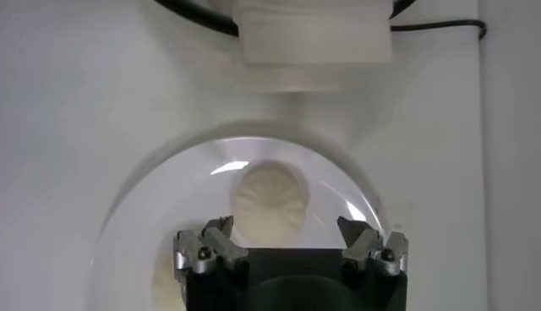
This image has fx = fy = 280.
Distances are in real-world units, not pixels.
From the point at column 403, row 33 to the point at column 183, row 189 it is 0.327 m.
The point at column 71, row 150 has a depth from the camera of 0.288 m.
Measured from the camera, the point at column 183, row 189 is 0.278 m away.
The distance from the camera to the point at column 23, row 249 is 0.272 m.
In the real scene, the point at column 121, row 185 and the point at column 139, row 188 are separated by 0.041 m, point to point.
